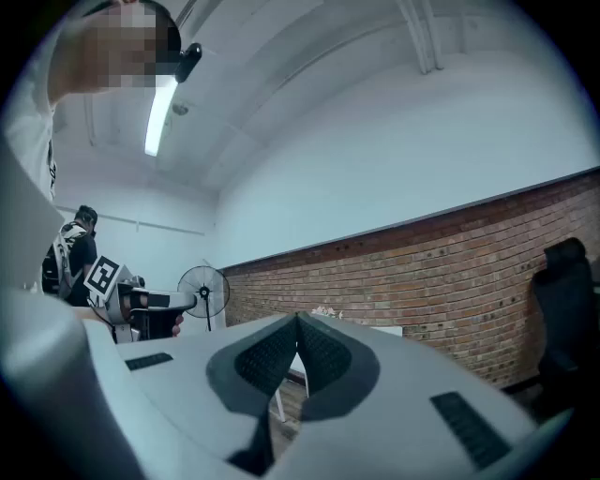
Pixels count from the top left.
- nearer the camera, point column 199, row 294 or point column 213, row 220: point column 199, row 294
- point column 342, row 169 z distance from camera: 1.03 m
- est. distance point column 213, row 220 to point column 199, row 294: 1.52 m
- sensor-to-point column 372, row 228 distance: 0.85 m
- point column 251, row 167-point column 244, row 121 closer to camera: point column 244, row 121
- point column 217, row 244 depth estimate: 2.39 m
